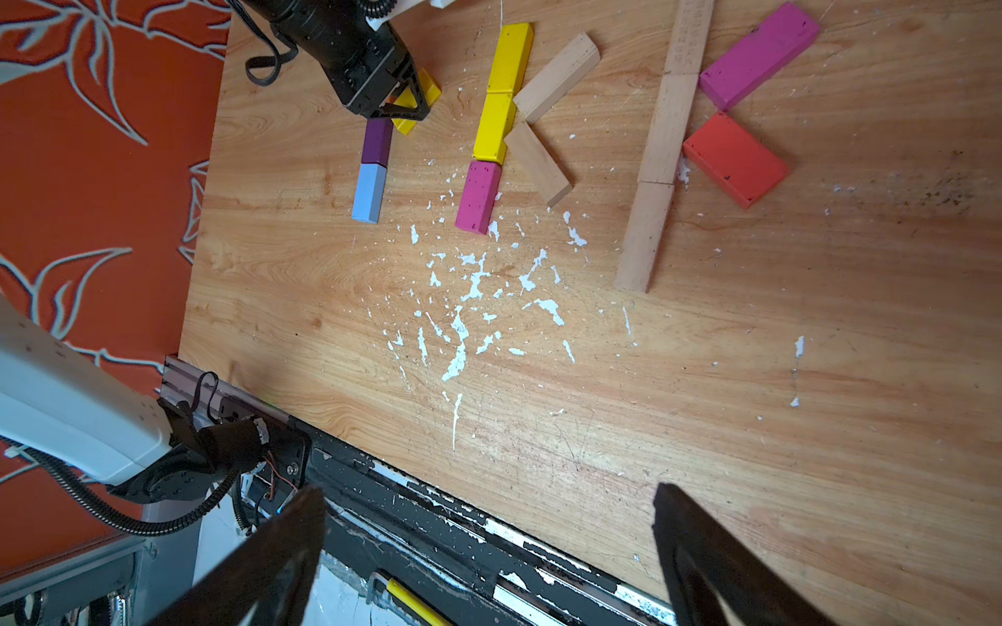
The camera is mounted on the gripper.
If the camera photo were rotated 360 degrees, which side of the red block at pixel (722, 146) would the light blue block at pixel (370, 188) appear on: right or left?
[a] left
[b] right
a
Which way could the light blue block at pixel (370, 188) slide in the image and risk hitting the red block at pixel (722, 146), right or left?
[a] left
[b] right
b
